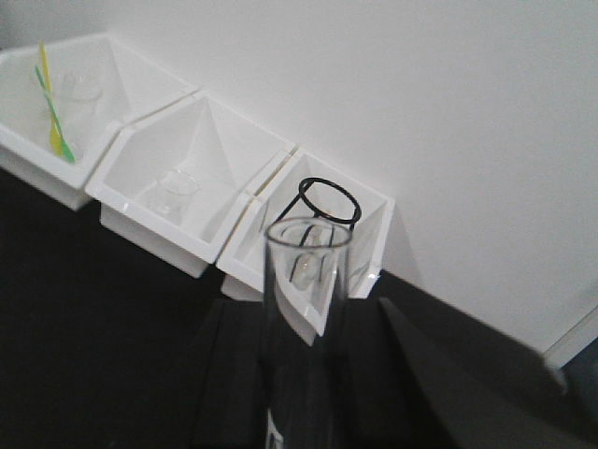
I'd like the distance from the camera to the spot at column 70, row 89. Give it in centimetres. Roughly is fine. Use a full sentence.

Seen from the camera, the spot at column 70, row 89 lies at a depth of 59 centimetres.

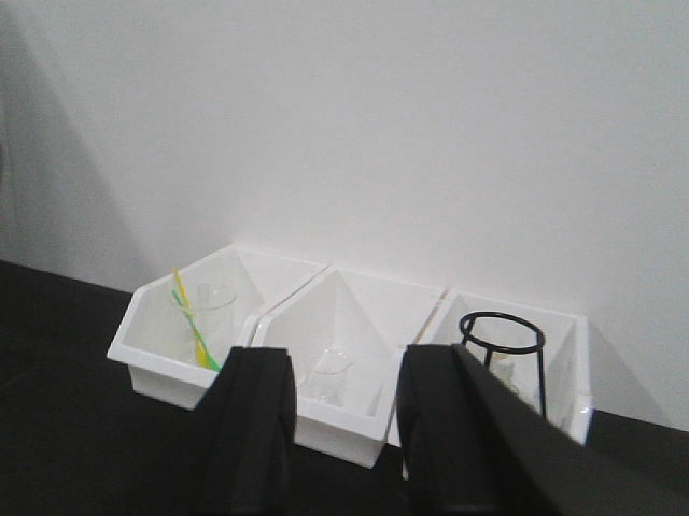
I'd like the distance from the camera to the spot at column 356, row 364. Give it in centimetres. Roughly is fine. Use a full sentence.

Seen from the camera, the spot at column 356, row 364 lies at a depth of 69 centimetres.

